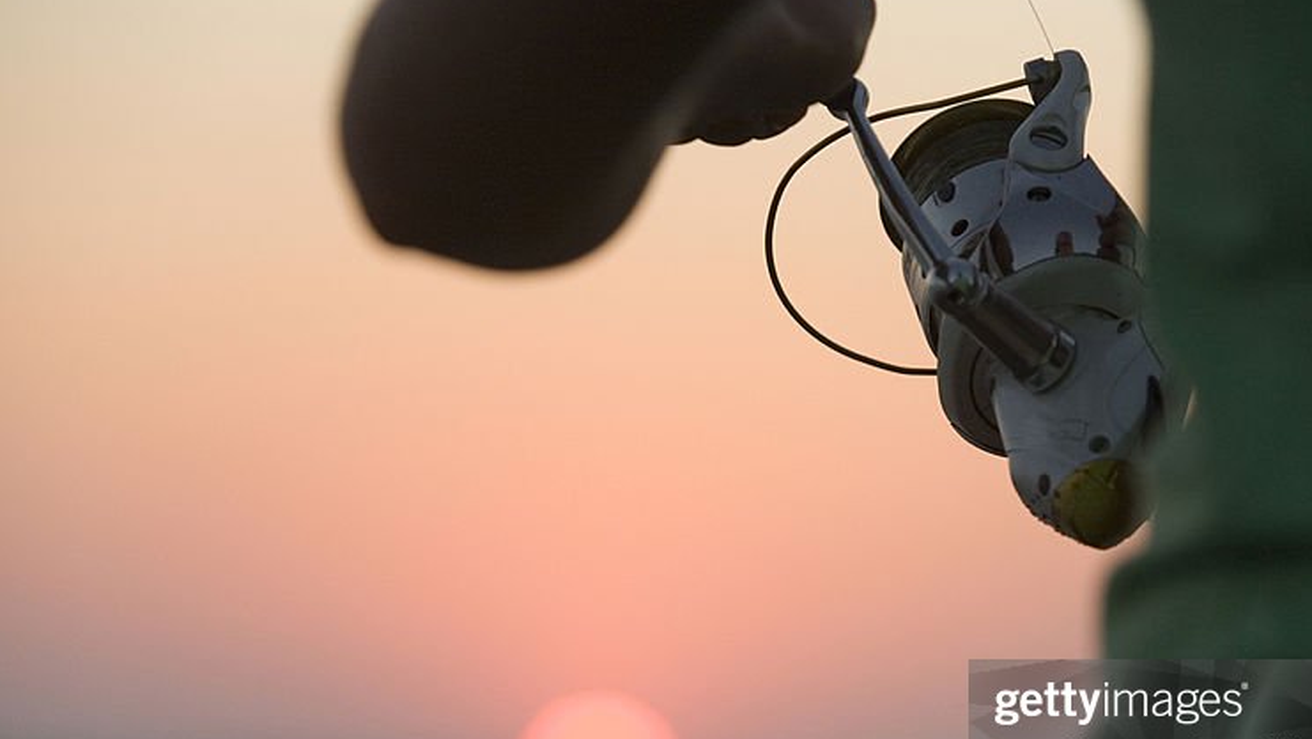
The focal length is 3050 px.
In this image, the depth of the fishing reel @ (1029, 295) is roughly 91.5 cm.
